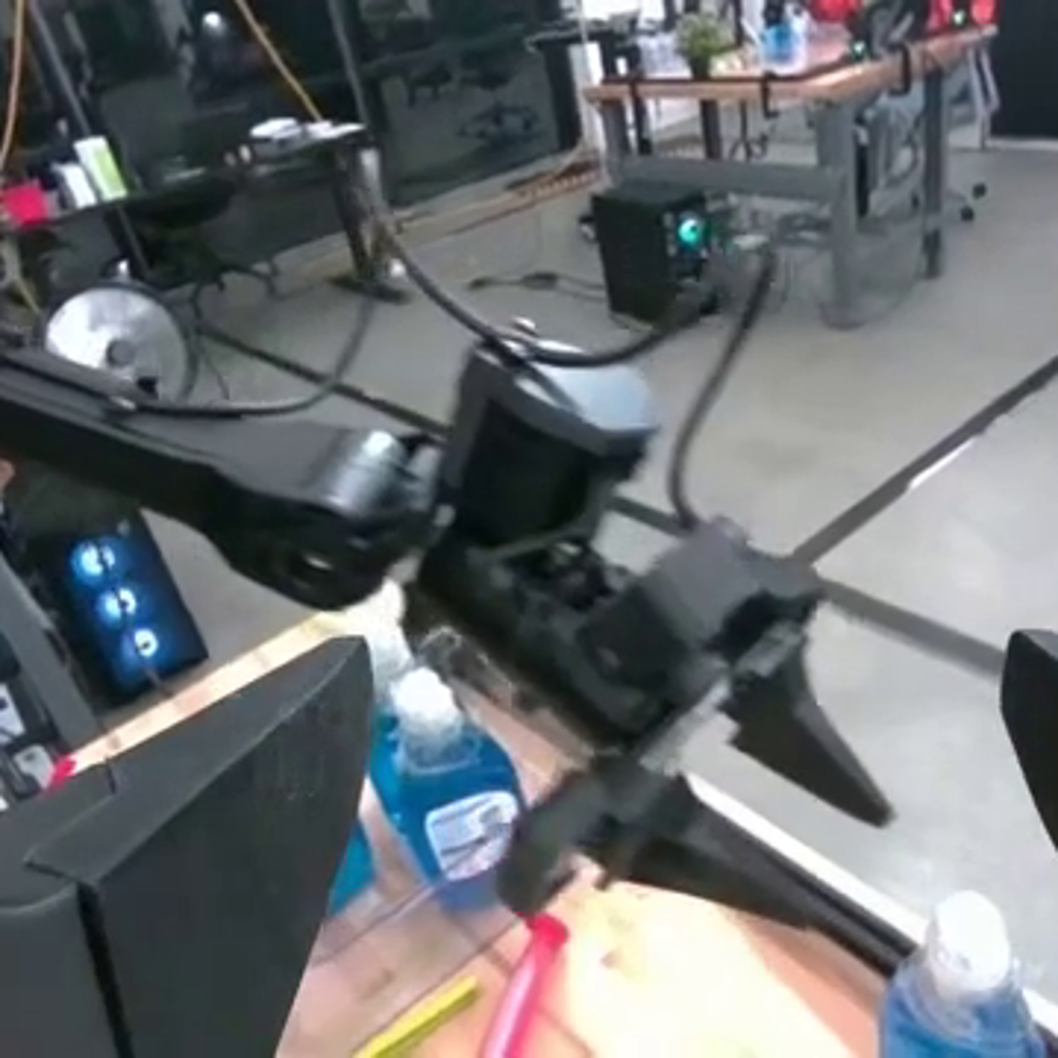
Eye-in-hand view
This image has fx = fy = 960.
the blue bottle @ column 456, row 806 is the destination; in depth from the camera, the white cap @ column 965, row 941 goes farther
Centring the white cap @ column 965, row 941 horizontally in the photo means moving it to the left.
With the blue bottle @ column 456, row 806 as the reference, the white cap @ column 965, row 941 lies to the right in the picture.
